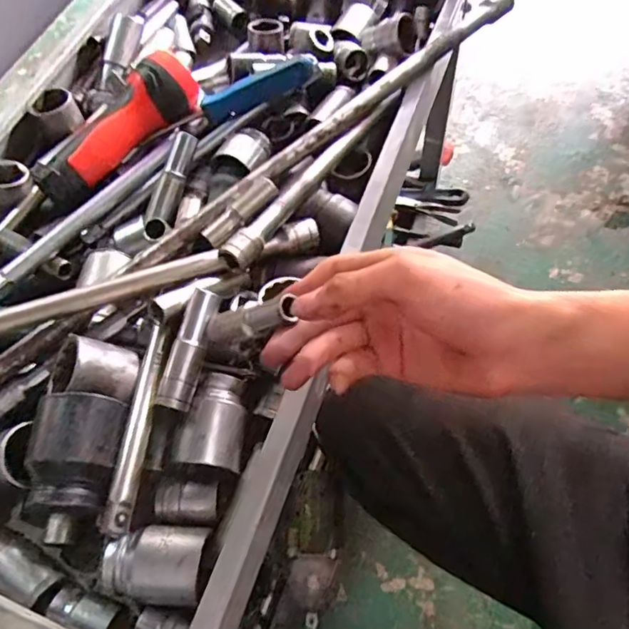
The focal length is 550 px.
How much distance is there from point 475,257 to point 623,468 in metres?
0.532

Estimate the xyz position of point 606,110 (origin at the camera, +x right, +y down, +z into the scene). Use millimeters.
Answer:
(610, -425, 1142)

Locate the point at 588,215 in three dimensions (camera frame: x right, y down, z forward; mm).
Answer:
(501, -181, 1000)

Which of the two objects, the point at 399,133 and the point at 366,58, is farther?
the point at 366,58

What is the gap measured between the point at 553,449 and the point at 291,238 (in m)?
0.281

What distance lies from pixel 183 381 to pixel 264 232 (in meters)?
0.117

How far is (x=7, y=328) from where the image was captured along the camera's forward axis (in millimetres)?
349

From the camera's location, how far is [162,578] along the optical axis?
0.307m

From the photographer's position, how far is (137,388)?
35.0 centimetres

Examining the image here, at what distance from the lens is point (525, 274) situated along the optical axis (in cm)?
91.3

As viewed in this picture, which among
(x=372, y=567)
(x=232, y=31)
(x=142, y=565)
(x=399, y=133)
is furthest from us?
(x=372, y=567)

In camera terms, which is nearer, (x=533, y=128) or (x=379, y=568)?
(x=379, y=568)

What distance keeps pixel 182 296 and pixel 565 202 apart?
34.66 inches

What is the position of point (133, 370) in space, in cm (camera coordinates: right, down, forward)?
(-11.8, 3.6, 35.5)

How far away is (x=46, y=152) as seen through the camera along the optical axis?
0.490 meters

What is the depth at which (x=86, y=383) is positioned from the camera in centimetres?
33.2

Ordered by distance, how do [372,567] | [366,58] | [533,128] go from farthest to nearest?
[533,128] → [372,567] → [366,58]

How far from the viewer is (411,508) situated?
1.711 feet

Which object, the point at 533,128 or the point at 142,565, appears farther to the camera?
the point at 533,128

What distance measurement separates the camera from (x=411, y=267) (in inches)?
10.14

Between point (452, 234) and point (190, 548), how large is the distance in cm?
56.7

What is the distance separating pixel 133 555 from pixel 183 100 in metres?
0.356

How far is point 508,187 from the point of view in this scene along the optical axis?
1047mm
